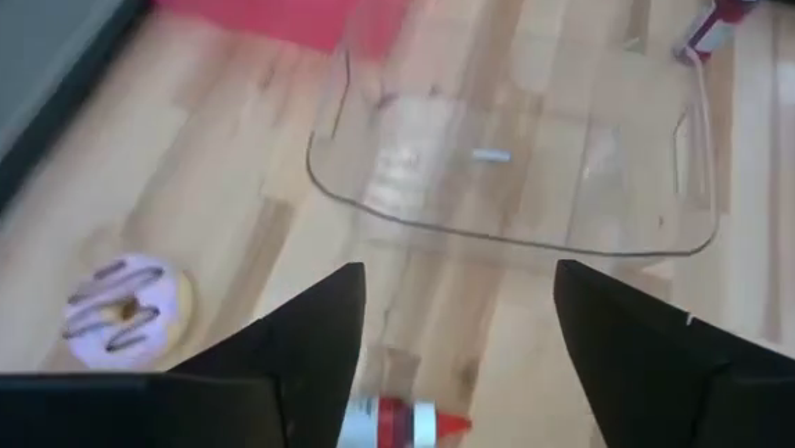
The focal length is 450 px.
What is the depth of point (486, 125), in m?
0.41
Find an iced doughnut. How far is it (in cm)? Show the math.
Location: (128, 309)
Opposite edges: (91, 277), (166, 352)
Apparent span = √((166 - 91)² + (352 - 277)²) = 106 px
Real span ≈ 7.5 cm
Depth = focal length · real span / apparent span = 450 · 7.5 / 106 = 31.8 cm
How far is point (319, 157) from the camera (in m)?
0.39
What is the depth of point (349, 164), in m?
0.39
